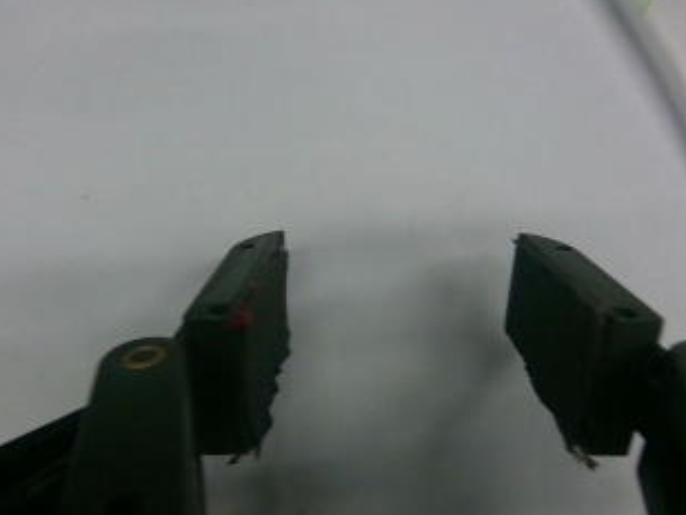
> Does the point at (629, 351) lie farther from the camera than the point at (647, 120)?
no
> Tell me the distance from the viewpoint to the point at (94, 311). Round it.
5 inches
> How far does the point at (562, 367) lie from the point of view of this shot? Round it.
3 inches
> In this picture, how far from the camera is the point at (482, 138)? Round it.
6 inches
> What distance is the point at (578, 172) from the camera at? Round it.
5 inches
